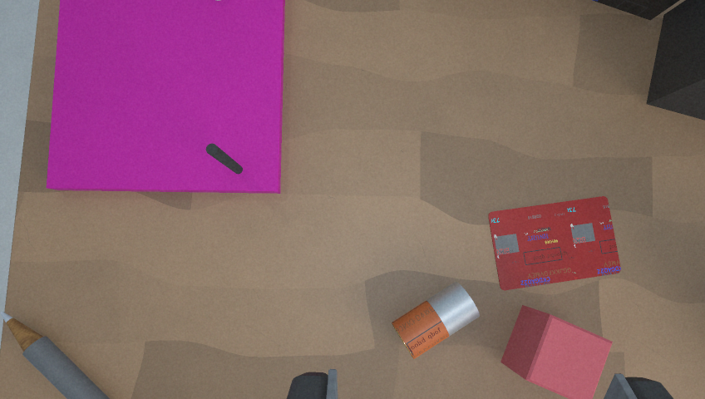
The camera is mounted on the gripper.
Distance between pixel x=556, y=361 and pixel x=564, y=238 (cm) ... 8.6
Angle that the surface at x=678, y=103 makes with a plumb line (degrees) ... 0
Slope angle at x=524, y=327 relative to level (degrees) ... 90
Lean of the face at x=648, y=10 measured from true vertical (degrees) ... 0
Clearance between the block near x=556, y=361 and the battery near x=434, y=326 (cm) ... 3.0
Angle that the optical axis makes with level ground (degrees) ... 84
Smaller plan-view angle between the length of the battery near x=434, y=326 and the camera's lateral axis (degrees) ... 31
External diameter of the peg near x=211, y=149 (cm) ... 0.6
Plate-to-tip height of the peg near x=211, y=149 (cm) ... 6.4
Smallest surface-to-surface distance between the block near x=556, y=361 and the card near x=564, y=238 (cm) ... 1.1
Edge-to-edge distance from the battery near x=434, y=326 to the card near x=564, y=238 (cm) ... 2.6
